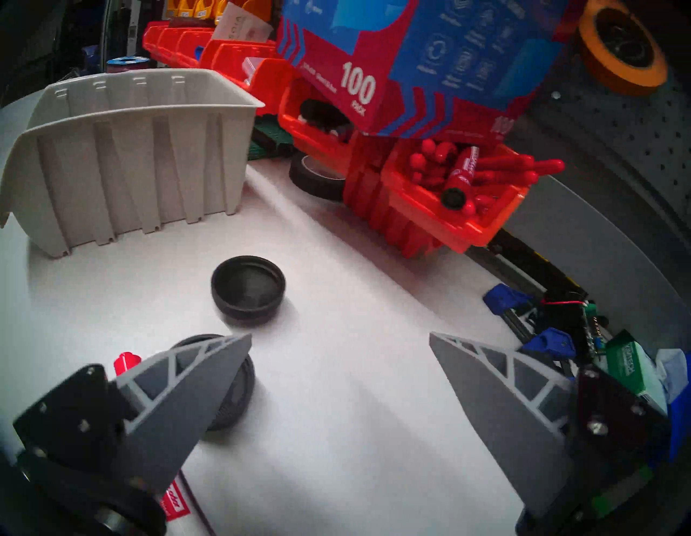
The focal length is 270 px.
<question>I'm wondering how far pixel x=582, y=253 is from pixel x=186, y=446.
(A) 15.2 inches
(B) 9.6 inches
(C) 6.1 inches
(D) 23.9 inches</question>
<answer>A</answer>
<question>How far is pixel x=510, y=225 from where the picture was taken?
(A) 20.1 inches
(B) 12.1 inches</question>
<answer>B</answer>
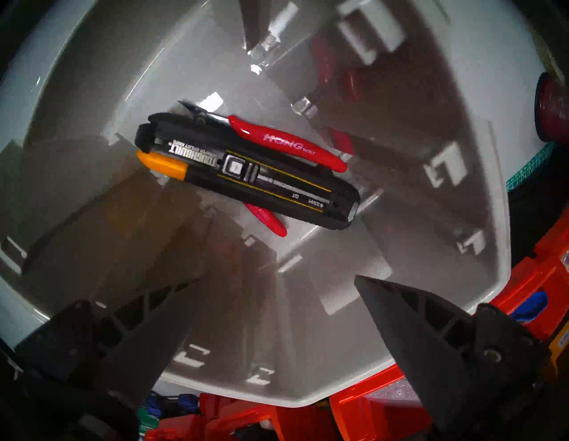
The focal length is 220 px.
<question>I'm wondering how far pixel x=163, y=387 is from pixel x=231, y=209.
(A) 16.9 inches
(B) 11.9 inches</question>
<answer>A</answer>
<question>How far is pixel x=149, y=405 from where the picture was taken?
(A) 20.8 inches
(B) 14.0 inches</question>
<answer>B</answer>
